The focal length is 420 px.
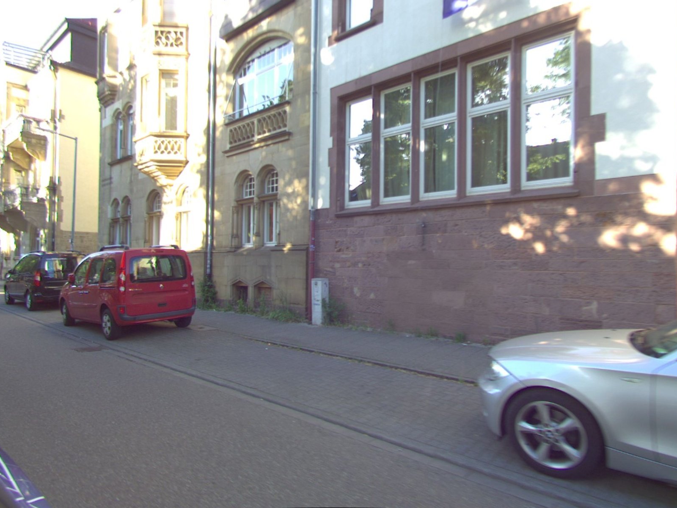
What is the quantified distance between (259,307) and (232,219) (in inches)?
112

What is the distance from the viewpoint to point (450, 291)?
794 cm

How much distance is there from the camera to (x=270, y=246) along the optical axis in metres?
11.3

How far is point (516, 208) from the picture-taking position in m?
6.95

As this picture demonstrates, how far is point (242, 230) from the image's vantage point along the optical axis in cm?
1223

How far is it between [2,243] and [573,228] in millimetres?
36909

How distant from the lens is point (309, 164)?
10.1 meters

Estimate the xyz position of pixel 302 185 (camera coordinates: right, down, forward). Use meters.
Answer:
(-0.86, -1.60, 10.19)

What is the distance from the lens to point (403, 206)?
328 inches

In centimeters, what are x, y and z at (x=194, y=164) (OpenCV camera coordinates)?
(-448, -273, 1313)

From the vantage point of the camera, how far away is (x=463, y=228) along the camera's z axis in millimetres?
7512

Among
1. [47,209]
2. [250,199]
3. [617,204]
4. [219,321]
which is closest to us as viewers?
[617,204]

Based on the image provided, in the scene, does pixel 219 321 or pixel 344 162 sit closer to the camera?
pixel 344 162

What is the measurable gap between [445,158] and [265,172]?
504 cm

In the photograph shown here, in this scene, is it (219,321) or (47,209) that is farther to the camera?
(47,209)

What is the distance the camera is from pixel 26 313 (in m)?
12.8

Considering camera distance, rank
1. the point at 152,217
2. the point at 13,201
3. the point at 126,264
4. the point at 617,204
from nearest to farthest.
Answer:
1. the point at 617,204
2. the point at 126,264
3. the point at 152,217
4. the point at 13,201

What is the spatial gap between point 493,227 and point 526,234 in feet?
1.78

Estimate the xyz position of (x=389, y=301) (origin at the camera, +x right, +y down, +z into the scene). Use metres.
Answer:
(1.02, 0.92, 8.49)

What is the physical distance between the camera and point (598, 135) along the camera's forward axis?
621 cm

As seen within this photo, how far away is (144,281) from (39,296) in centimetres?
667

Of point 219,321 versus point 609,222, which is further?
point 219,321

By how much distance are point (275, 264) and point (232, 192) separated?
285 cm
